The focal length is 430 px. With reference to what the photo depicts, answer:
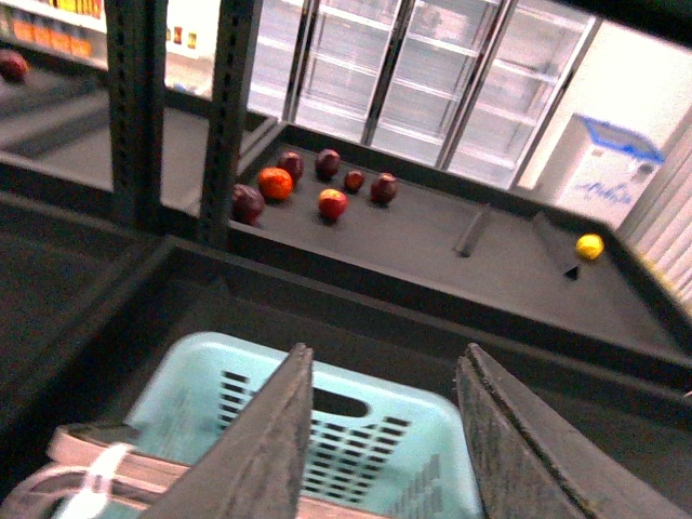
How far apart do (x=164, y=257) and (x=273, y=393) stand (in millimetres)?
705

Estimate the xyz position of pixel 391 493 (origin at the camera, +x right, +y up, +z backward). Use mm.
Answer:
(50, -248, -464)

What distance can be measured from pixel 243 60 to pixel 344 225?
0.57m

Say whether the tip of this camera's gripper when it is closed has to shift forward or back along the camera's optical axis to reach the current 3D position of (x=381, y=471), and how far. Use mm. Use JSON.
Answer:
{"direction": "forward", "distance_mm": 360}

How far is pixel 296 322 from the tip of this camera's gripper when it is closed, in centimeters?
67.3

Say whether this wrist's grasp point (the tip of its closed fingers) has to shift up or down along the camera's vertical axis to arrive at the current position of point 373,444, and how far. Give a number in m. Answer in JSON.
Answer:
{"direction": "down", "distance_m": 0.167}

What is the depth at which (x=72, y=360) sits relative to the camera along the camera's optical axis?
52.1cm

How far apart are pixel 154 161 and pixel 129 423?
1.766 ft

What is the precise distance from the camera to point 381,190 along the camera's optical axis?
4.179 feet

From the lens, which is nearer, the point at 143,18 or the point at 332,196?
the point at 143,18

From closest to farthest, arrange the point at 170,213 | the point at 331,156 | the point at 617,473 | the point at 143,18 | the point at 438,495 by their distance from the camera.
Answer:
the point at 617,473 < the point at 438,495 < the point at 143,18 < the point at 170,213 < the point at 331,156

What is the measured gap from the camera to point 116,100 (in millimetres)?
654

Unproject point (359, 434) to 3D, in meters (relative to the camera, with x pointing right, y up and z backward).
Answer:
(0.014, -0.177, -0.448)

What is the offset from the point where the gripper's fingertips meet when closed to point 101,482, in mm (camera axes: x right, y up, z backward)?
(-117, -75, -87)

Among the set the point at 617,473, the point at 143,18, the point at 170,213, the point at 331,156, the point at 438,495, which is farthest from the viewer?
the point at 331,156

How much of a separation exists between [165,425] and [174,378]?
3.9 cm

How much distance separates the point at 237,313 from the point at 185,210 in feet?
0.79

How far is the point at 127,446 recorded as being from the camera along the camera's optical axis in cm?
20.8

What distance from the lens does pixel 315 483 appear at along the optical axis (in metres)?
0.49

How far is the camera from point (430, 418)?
421 millimetres

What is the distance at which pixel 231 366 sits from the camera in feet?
1.39

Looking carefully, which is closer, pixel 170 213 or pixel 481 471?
pixel 481 471

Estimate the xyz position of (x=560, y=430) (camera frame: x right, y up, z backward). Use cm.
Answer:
(3.5, -2.7, -7.0)

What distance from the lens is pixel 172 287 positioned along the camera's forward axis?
2.463 ft

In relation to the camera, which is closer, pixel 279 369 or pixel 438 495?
pixel 279 369

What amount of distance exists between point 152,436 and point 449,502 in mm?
254

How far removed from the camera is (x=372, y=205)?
1275 mm
